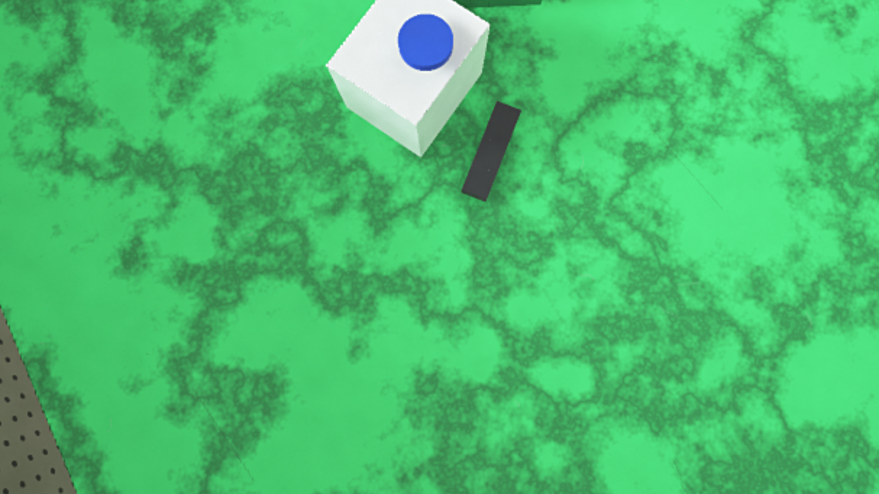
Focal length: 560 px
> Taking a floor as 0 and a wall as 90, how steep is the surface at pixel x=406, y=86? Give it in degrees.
0
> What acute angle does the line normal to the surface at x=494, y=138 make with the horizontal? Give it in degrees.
90
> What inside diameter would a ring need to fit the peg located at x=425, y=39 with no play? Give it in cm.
3.0
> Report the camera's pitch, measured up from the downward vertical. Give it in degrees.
5
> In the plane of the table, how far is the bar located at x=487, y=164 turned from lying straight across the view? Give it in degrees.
68
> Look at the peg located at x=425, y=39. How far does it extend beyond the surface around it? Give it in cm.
0.7
